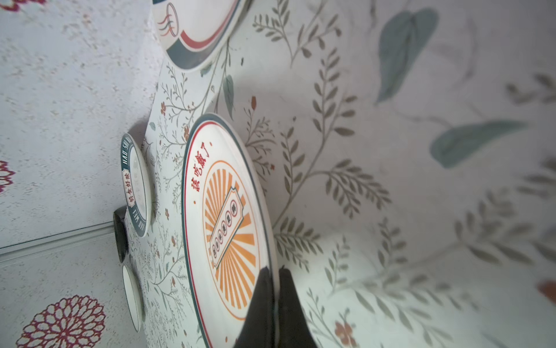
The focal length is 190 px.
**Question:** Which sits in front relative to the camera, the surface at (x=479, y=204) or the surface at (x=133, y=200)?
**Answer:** The surface at (x=479, y=204), it seems.

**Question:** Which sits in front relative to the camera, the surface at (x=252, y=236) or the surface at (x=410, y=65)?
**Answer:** The surface at (x=410, y=65), it seems.

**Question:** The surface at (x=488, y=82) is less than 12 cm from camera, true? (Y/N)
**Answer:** Y

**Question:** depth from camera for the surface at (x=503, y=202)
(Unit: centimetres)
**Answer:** The depth is 6.2 cm.

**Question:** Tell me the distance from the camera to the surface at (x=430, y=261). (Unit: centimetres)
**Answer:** It's about 7.7 cm away.

